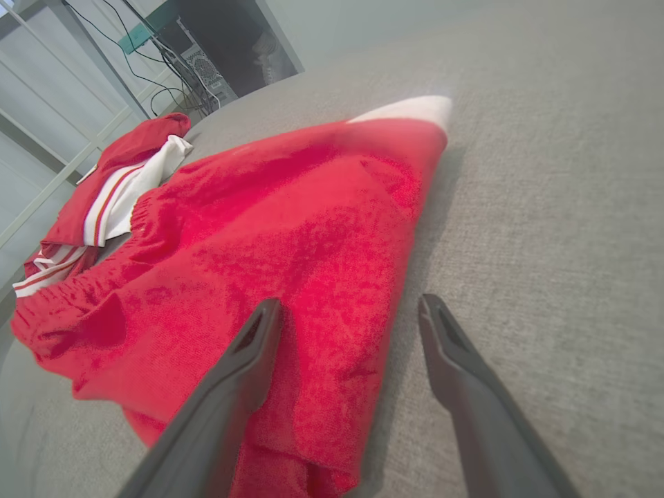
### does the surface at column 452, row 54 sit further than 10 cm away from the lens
yep

